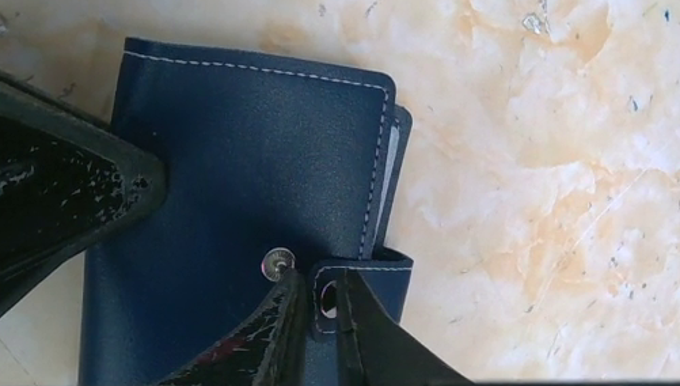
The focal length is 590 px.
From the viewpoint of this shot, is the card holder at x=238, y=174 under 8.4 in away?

Yes.

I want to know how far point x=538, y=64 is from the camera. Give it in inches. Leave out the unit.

7.6

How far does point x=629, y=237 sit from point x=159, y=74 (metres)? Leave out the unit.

0.190

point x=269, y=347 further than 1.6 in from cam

Yes.

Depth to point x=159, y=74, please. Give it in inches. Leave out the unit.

5.0

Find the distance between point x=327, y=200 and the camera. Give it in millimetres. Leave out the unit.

151

